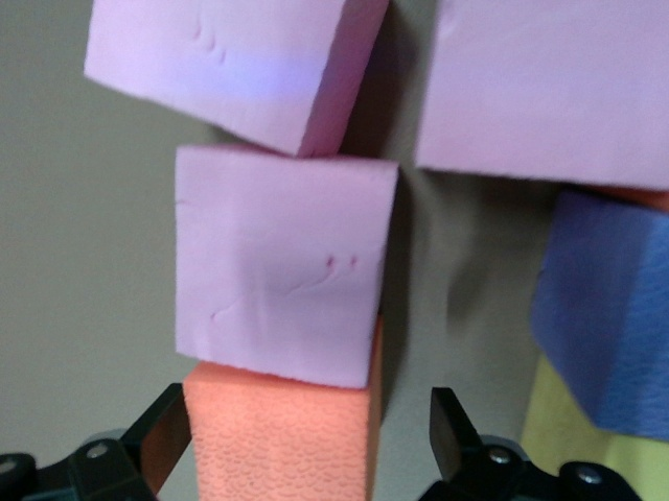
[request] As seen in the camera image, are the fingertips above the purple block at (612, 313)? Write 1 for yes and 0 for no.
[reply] 0
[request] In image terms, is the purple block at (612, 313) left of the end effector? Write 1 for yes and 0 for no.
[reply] 0
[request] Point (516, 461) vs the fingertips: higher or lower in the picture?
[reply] lower
